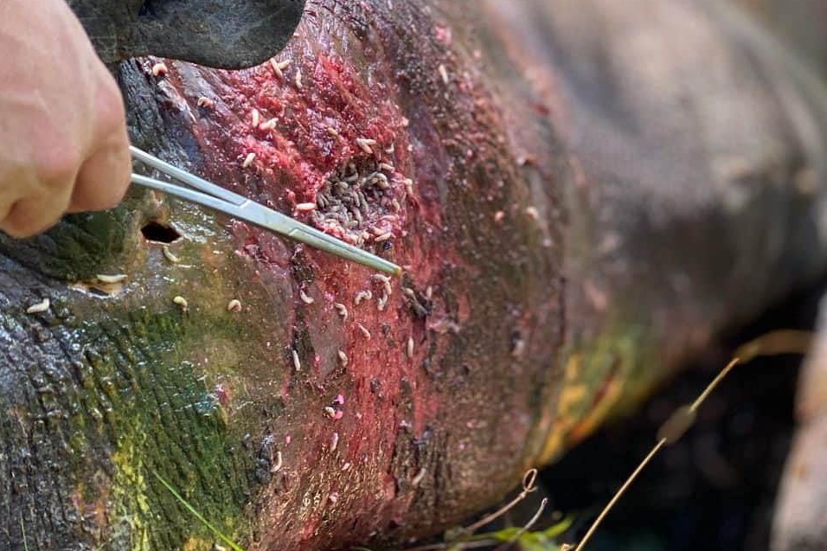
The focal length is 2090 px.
<question>Give the depth of the metal forceps near (251, 210) relative to the camera. In inches, please.</question>
<answer>31.8 inches</answer>
